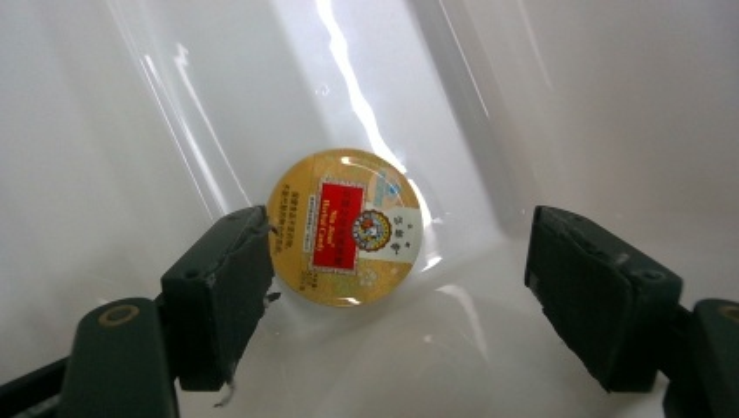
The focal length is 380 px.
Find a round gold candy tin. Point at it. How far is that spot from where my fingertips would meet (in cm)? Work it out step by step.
Where the fingertips would meet: at (398, 230), depth ≈ 11.2 cm
Round gold candy tin: at (342, 206), depth ≈ 16.3 cm
Ahead = object depth − fingertip depth = 16.3 − 11.2 = 5.1 cm
Right of the fingertips ≈ -2.0 cm
Down from the fingertips ≈ -0.7 cm
Distance = √(ahead² + right² + down²) = √(5.1² + (-2.0)² + (-0.7)²) = 5.5 cm
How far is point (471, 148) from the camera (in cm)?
19.8
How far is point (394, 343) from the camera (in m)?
0.193
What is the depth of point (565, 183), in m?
0.204
